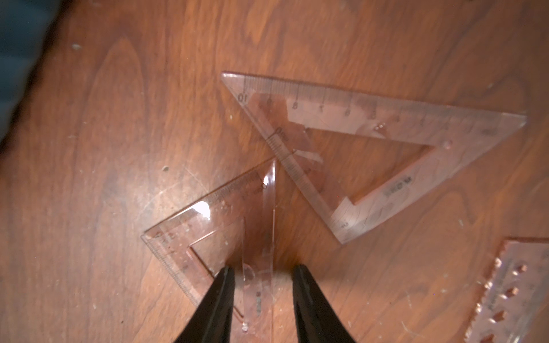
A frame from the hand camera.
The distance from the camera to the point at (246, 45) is 3 in.
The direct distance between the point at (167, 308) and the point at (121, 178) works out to 3 in.
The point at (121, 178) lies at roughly 3 in from the camera.
